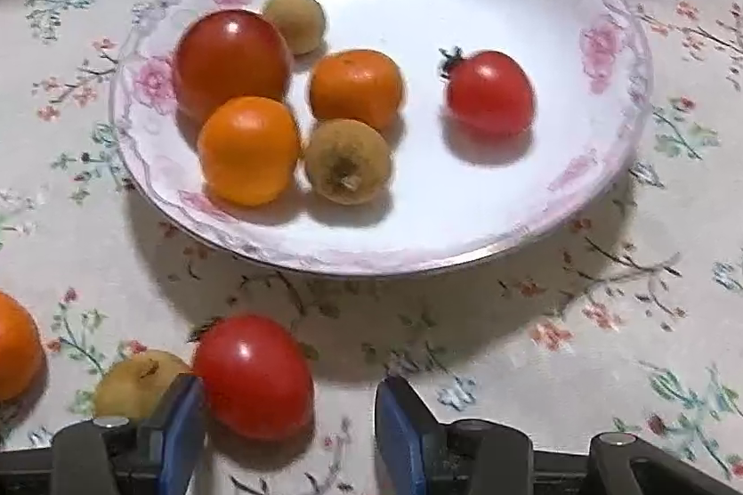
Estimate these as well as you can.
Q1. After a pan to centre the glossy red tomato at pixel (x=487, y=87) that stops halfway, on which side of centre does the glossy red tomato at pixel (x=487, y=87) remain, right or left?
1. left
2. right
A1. 2

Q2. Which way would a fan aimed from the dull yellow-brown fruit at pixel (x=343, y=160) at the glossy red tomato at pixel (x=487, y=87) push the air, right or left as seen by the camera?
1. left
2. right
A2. 2

